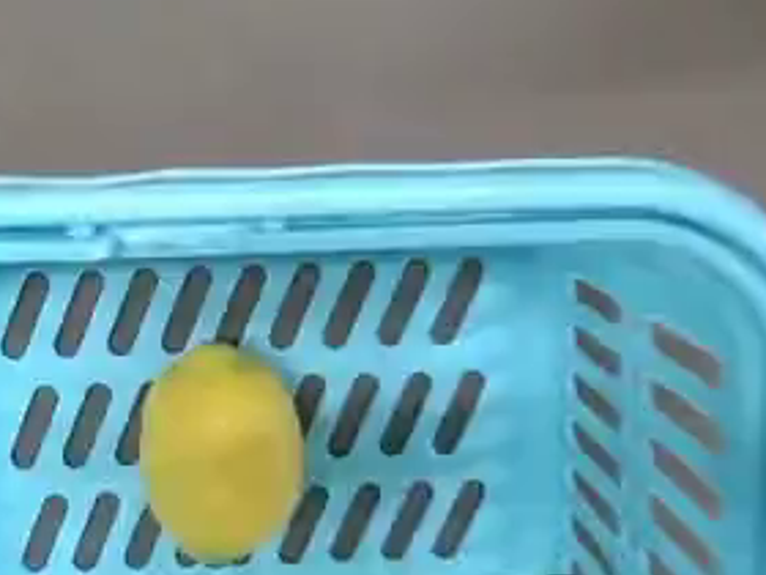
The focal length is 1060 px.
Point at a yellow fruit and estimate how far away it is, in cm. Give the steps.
Position in the image: (220, 442)
Edge pixels: (221, 346), (221, 559)
Span in the image = 559 - 346 = 213 px
Real span ≈ 8.0 cm
Distance = focal length · real span / span in the image = 1060 · 8.0 / 213 = 39.8 cm
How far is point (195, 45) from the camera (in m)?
0.412
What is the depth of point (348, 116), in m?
0.417
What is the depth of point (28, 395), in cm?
43.5
